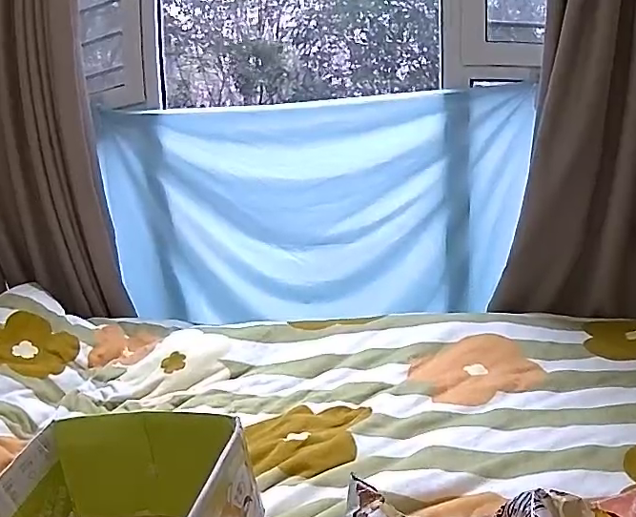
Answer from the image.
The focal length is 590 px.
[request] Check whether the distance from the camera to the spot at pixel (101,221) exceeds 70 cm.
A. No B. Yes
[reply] B.
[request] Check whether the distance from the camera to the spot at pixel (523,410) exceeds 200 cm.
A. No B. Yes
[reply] A.
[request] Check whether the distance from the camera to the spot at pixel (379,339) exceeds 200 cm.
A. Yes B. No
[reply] B.
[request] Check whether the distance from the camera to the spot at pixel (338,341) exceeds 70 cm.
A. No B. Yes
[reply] B.
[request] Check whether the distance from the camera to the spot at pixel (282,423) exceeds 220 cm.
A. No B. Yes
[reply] A.
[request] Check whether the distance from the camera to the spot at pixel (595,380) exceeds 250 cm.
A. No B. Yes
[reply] A.
